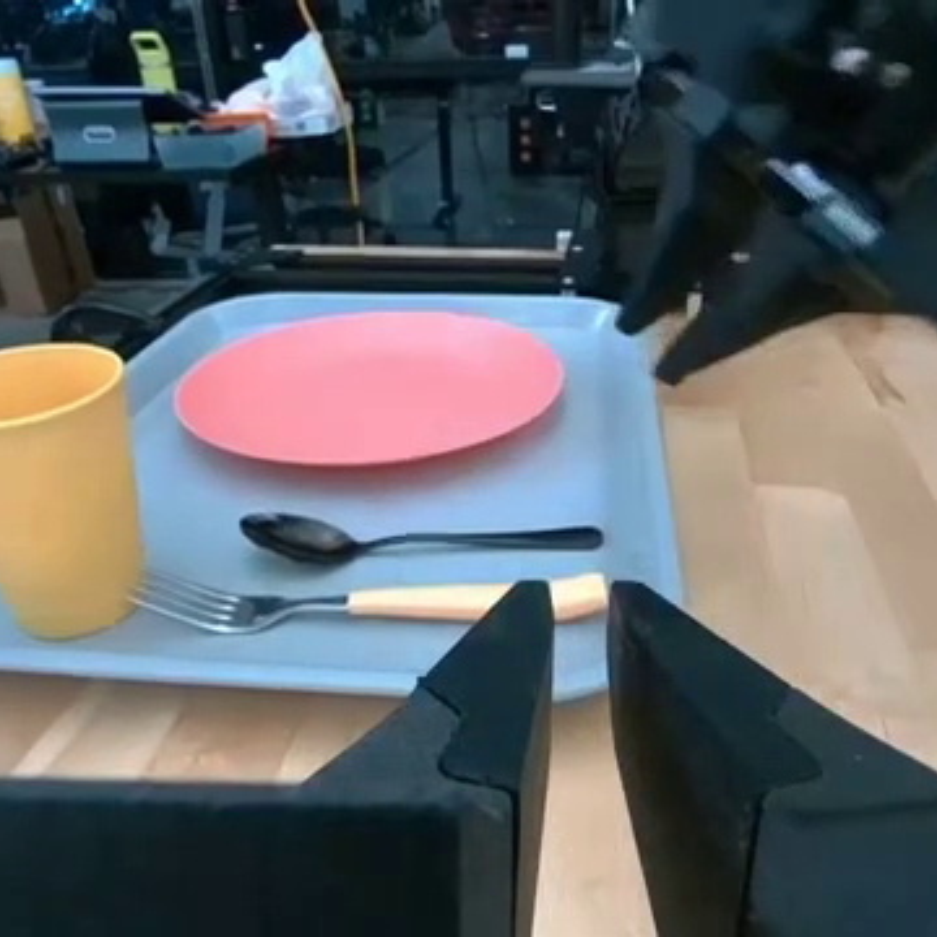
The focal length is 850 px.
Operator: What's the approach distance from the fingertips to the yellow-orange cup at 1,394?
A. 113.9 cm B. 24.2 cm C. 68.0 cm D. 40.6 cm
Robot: B
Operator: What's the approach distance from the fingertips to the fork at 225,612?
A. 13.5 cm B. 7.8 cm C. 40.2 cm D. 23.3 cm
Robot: D
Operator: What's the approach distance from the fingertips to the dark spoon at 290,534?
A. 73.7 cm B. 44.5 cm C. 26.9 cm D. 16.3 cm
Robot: C
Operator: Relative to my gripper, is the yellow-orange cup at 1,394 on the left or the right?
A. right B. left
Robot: B
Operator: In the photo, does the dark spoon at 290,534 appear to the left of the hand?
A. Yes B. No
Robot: A
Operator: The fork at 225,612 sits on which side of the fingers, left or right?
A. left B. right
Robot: A
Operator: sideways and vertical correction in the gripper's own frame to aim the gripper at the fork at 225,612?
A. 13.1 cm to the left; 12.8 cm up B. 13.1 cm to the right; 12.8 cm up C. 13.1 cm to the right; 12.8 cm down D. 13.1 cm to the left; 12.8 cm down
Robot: D
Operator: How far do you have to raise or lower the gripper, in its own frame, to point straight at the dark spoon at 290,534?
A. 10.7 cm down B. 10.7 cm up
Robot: A
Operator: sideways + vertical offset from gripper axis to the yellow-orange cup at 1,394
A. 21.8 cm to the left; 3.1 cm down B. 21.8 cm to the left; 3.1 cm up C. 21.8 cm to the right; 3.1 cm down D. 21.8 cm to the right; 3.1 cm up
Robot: A
